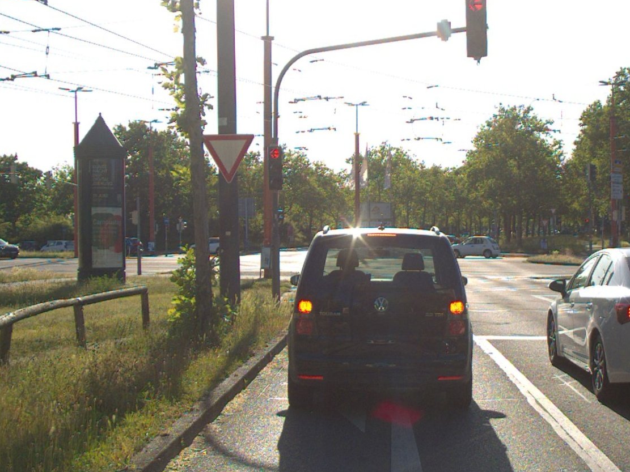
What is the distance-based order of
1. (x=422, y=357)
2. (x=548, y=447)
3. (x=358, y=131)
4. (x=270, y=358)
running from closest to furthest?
1. (x=548, y=447)
2. (x=422, y=357)
3. (x=270, y=358)
4. (x=358, y=131)

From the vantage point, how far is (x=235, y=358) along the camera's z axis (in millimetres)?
10520

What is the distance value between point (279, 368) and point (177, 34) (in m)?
4.65

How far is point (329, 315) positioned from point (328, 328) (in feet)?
0.37

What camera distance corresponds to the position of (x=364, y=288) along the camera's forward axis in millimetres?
9696

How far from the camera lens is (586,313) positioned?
31.7 feet

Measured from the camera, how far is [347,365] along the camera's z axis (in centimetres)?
790

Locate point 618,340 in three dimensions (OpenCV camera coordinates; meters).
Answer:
(2.86, 0.94, 8.42)

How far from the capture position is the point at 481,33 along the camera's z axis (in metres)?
16.7

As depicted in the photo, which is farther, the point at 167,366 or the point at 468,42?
the point at 468,42

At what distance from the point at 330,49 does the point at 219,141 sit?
13.7ft

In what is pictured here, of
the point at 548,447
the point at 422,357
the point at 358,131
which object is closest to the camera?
the point at 548,447

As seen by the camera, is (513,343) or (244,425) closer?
(244,425)

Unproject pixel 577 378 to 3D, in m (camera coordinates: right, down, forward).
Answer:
(3.03, 1.57, 10.39)

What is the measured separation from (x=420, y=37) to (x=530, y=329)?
567 cm

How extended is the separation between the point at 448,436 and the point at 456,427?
43 cm

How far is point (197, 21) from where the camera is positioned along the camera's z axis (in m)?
12.5

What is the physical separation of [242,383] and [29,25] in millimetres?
15021

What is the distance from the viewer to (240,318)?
13.8 m

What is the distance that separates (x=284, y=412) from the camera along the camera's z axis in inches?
325

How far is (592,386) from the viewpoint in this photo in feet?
31.5

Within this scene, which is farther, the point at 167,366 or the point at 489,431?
the point at 167,366

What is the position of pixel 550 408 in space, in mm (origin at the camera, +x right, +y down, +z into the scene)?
(2150, 1507, 8218)
